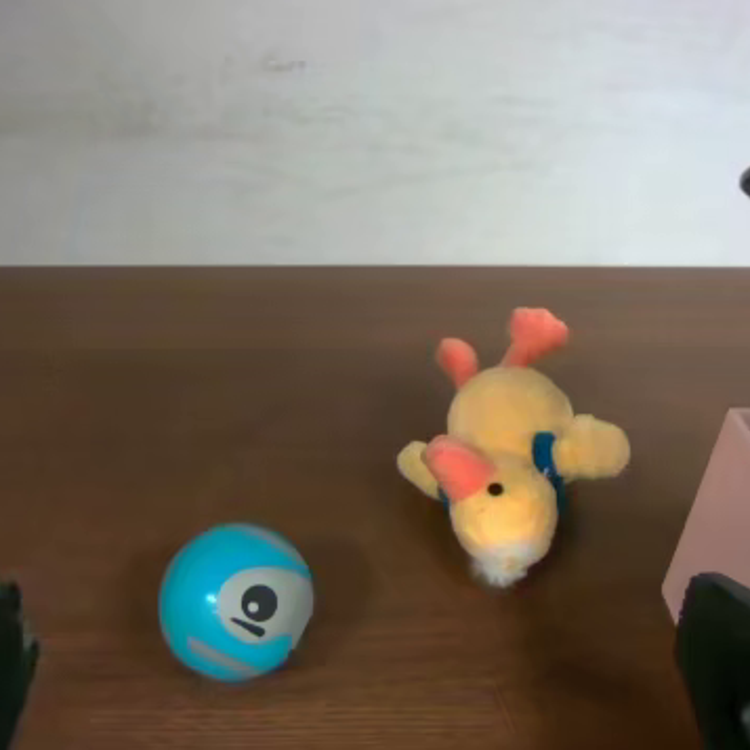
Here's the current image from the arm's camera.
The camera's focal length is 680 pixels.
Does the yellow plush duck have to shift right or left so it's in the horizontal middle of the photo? Left
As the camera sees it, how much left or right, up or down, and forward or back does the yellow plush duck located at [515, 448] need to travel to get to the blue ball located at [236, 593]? Left: 11.8 centimetres, down: 4.2 centimetres and back: 8.6 centimetres
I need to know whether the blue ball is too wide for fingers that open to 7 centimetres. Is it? Nope
